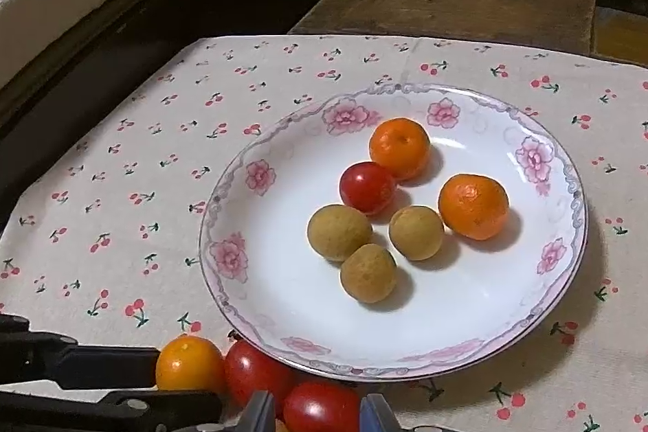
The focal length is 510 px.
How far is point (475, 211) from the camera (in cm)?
22.1
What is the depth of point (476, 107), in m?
0.265
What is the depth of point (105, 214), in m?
0.328
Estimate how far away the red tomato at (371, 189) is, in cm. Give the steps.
Physical span ≈ 2.8 cm
Edge pixels: (342, 175), (392, 199)
Span in pixels = √((392 - 342)² + (199 - 175)²) = 55 px
Depth = focal length · physical span / span in pixels = 510 · 2.8 / 55 = 26.0 cm
